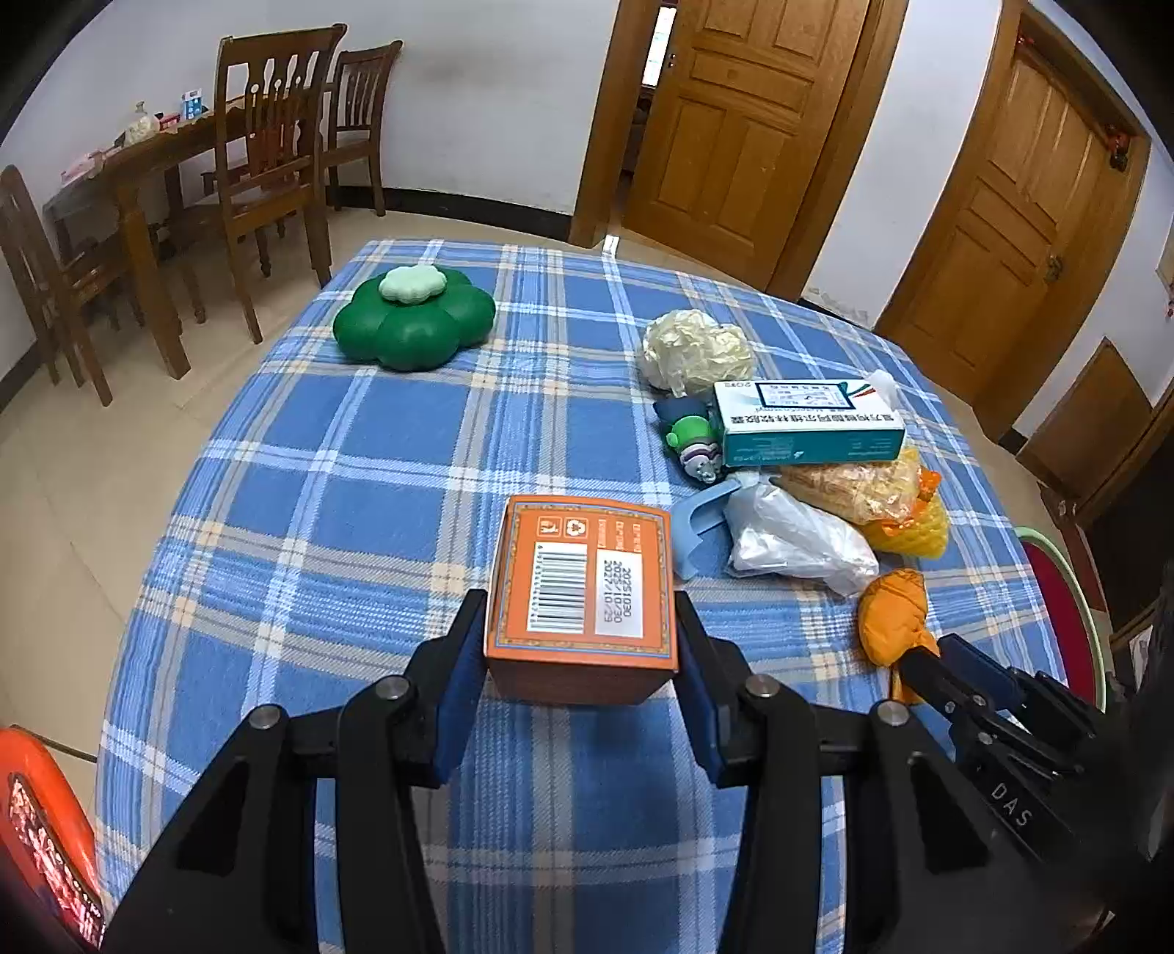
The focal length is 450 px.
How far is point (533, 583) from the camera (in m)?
0.10
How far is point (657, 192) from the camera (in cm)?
176.8
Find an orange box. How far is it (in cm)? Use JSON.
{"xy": [580, 624], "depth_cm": 9.5}
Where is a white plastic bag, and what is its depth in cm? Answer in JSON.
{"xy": [780, 534], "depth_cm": 17.1}
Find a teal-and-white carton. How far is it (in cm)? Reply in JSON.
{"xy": [768, 422], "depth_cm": 18.5}
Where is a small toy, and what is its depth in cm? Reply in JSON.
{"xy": [422, 336], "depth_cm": 21.9}
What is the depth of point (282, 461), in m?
0.18
